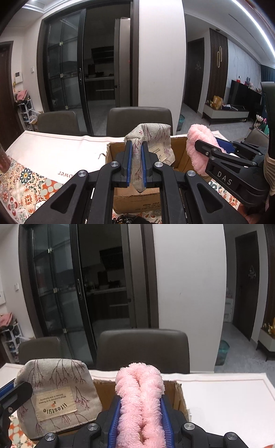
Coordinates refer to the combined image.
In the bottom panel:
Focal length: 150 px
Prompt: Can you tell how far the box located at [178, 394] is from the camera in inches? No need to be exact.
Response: 8

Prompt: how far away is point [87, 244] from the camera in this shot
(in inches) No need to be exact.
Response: 112

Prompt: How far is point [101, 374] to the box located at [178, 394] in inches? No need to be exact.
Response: 14

